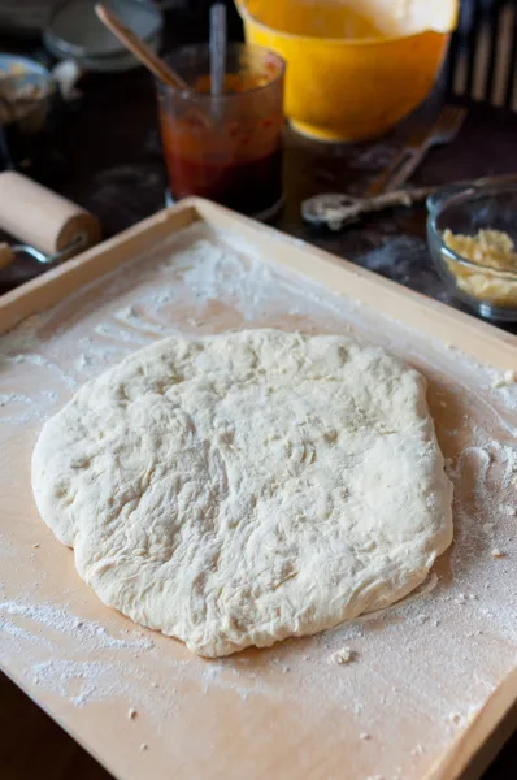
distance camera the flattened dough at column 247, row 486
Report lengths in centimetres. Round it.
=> Its depth is about 73 centimetres.
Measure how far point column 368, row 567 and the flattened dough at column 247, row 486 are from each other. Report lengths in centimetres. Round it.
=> They're about 10 centimetres apart.
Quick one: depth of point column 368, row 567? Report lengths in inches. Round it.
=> I'd say 27 inches.
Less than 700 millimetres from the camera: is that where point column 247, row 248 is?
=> Nope.
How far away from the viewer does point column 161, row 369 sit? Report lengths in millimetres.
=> The depth is 801 millimetres.
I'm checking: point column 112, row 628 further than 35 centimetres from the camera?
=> Yep.
